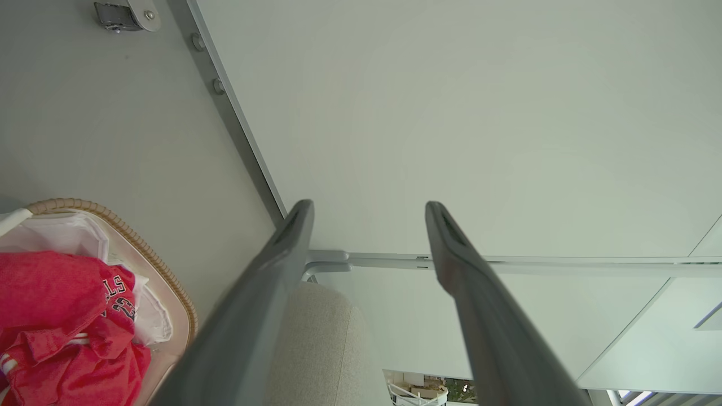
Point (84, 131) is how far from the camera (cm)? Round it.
About 40 cm
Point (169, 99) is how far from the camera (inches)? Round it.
About 21 in
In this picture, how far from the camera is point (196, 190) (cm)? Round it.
About 61 cm
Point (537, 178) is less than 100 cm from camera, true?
Yes
